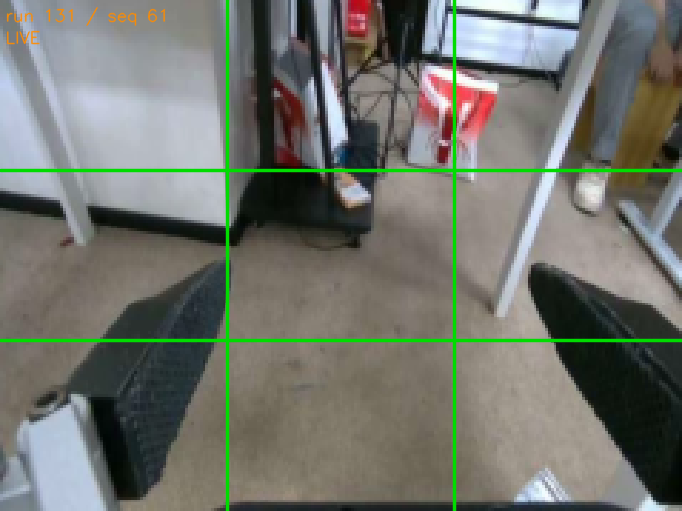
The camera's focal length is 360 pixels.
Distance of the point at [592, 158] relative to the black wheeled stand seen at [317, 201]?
118 centimeters
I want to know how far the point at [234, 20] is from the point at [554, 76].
262 centimeters
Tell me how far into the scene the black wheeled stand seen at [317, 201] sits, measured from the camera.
118 centimeters
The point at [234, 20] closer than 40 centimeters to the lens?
no
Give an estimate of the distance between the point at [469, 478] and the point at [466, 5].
262 centimeters
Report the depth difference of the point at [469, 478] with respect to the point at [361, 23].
-165 centimeters
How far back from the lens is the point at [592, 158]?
148 centimeters
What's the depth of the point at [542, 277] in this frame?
11 centimeters
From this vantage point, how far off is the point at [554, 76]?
268 centimeters
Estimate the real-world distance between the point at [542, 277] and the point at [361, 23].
250 centimeters
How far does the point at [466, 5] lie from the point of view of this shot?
258 centimeters
